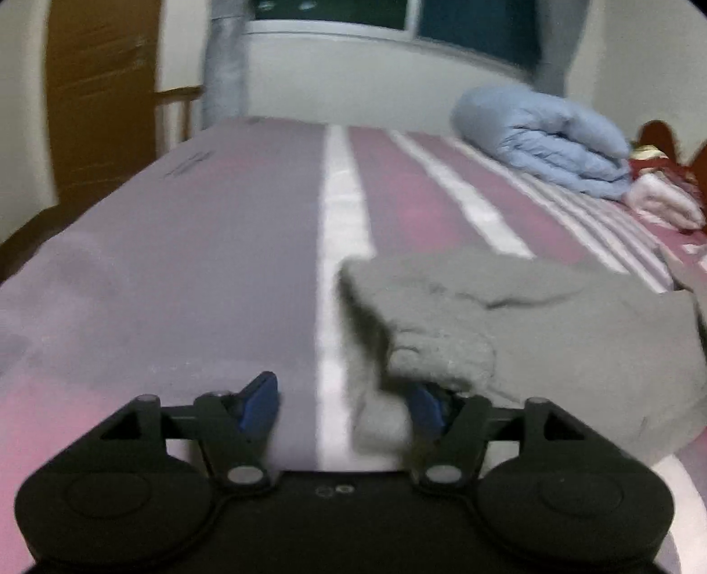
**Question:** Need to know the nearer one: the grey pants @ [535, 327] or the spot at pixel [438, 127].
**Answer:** The grey pants @ [535, 327] is in front.

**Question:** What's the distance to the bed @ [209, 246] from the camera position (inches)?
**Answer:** Around 12.3in.

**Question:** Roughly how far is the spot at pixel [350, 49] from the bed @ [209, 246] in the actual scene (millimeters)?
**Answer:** Straight line: 1518mm.

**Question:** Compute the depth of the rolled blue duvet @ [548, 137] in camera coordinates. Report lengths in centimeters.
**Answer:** Maybe 77.7cm.

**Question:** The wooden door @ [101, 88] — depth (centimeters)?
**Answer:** It's 115.1cm away.

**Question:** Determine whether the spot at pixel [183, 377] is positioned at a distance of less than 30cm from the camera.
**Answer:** Yes

